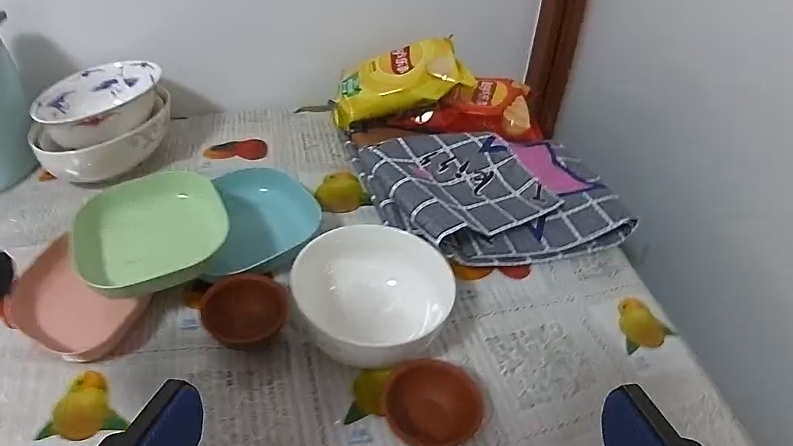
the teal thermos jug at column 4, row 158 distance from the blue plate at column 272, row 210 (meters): 0.40
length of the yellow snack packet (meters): 0.16
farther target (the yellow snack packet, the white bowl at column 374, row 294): yellow snack packet
